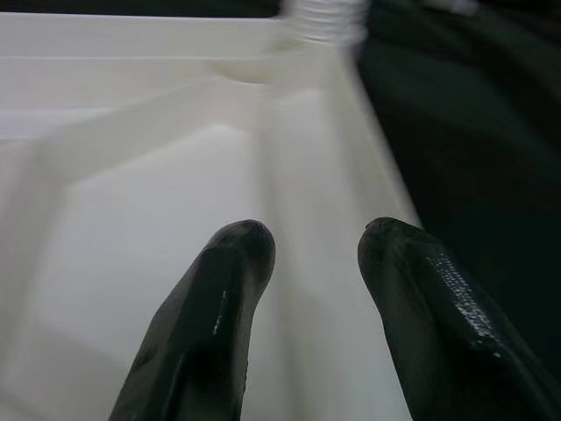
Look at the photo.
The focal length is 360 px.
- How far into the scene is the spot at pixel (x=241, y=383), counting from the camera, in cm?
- 7.0 centimeters from the camera.
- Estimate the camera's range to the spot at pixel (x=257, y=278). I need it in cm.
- The depth is 8.5 centimeters.
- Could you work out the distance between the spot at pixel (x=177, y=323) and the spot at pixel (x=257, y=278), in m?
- ~0.027 meters
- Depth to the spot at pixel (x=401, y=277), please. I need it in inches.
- Approximately 2.9 inches.
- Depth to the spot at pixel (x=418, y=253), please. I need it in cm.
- Close to 7.1 centimeters.
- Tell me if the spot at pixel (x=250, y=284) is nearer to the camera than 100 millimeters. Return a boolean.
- True
